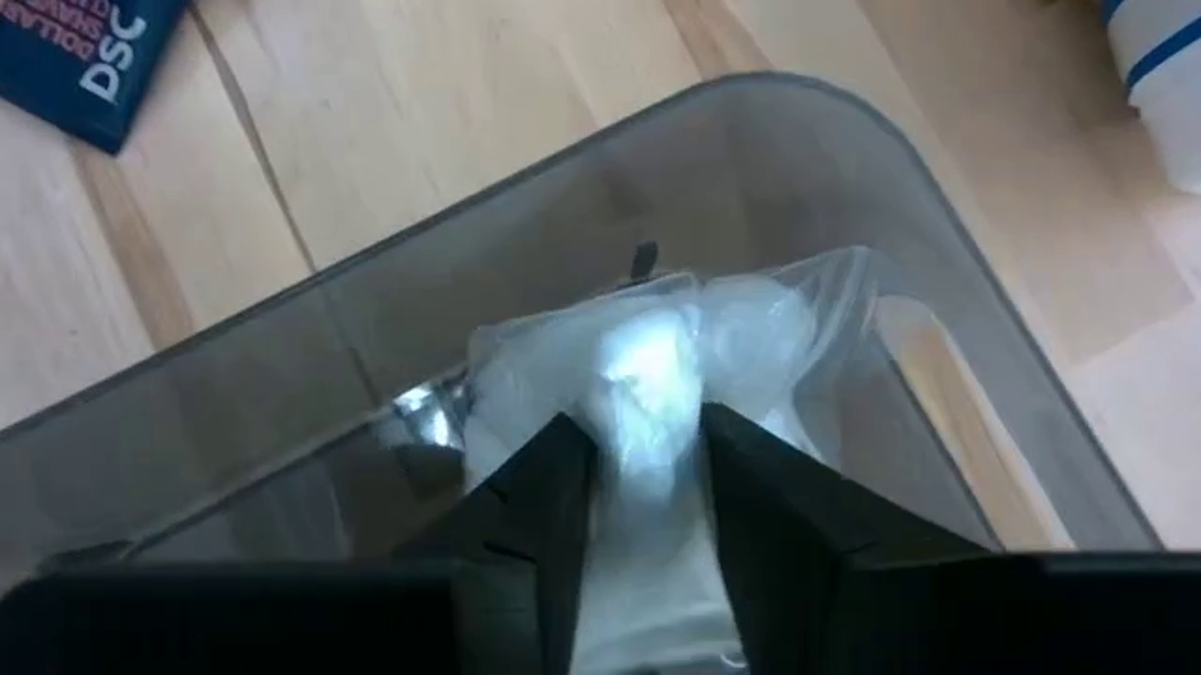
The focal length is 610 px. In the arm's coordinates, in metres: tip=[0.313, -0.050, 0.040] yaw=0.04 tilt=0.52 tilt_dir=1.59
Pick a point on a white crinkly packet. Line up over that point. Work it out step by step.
White crinkly packet: at (646, 366)
Spot straight below the gripper: (655, 438)
Offset right in the picture ≈ -0.004 m
Offset up in the picture ≈ 0.011 m
Picture right, in the arm's axes = (cos(yaw), sin(yaw)) = (cos(0.04), sin(0.04)) = (0.999, 0.040)
Picture up, in the arm's axes = (-sin(yaw), cos(yaw)) = (-0.040, 0.999)
Move = offset right × picture right + offset up × picture up = -0.004 × (0.999, 0.040) + 0.011 × (-0.040, 0.999) = (-0.004, 0.011) m
Target = tip + move = (0.313, -0.050) + (-0.004, 0.011) = (0.309, -0.039) m
Distance to move = √((-0.004)² + 0.011²) = 0.012 m
Already lined up (within 0.02 m)? 0.012 < 0.02, so yes
